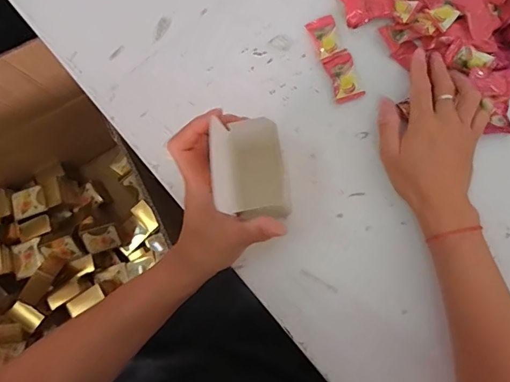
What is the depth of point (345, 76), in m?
0.44
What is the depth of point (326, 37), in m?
0.45
